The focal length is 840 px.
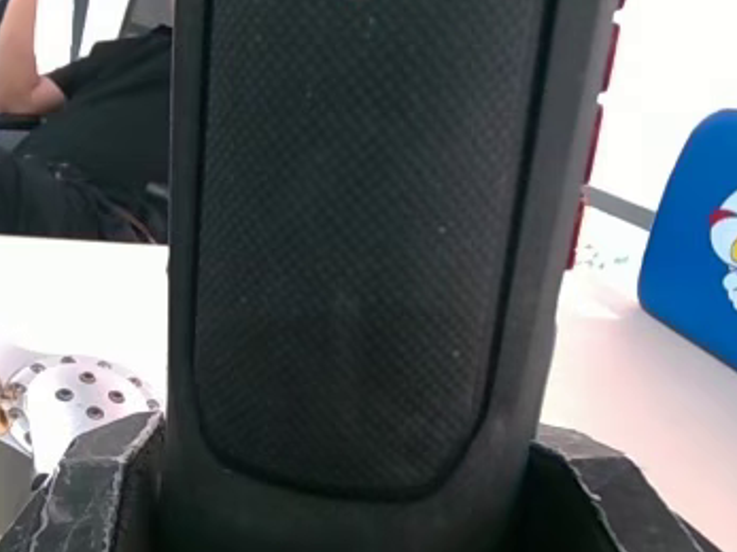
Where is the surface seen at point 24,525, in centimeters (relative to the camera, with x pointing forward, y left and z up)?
(6.5, 2.8, -2.0)

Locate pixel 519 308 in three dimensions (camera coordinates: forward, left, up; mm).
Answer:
(66, -12, -3)

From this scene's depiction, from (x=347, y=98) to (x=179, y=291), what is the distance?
0.021 metres

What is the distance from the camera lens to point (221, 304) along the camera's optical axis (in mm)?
65

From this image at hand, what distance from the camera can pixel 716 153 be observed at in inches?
28.48

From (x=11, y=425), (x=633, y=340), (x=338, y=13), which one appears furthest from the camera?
(x=633, y=340)

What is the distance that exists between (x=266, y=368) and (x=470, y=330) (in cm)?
1.6

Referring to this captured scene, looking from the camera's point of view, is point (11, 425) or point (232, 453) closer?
point (232, 453)

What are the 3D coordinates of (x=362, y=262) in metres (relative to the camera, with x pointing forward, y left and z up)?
(0.062, 0.001, 0.001)

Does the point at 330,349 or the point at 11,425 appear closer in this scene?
the point at 330,349

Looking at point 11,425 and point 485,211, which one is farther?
point 11,425

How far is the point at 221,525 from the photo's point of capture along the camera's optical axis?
0.069 metres

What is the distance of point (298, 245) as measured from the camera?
6.2cm

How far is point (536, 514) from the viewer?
0.077m

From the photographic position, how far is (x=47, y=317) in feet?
1.633

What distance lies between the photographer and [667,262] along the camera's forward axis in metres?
0.754

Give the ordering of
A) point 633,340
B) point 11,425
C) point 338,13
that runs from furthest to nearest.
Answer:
point 633,340
point 11,425
point 338,13

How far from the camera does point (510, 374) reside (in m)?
0.068

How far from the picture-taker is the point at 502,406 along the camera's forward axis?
0.224 ft

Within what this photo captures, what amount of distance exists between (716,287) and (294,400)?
0.691 meters

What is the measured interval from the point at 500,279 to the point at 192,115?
2.6cm
